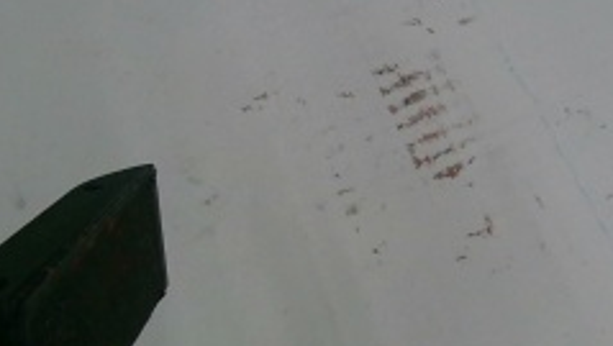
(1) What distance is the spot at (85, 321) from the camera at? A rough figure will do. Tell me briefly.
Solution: Around 71 millimetres.
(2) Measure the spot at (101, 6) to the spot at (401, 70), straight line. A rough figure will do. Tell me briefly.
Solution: Close to 168 millimetres.
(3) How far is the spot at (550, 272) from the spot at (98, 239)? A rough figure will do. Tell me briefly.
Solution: Just about 239 millimetres.
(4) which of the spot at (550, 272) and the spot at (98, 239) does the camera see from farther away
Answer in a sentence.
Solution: The spot at (550, 272) is further away.
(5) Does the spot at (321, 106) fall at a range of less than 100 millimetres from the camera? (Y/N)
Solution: N
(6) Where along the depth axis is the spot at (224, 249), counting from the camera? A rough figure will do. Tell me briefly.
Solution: About 264 millimetres from the camera.
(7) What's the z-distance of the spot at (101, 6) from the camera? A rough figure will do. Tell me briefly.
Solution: Roughly 313 millimetres.
